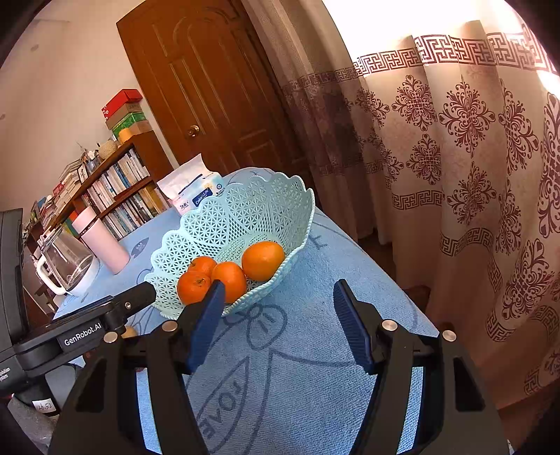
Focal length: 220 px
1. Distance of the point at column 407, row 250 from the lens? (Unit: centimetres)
63.9 cm
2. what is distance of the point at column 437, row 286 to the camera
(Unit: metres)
0.443 m
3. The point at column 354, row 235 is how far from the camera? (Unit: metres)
1.046 m
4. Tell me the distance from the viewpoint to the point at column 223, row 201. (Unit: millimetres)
312 mm
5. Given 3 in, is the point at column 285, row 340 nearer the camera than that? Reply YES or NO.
NO
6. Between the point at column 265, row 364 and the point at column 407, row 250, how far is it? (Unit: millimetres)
672 mm
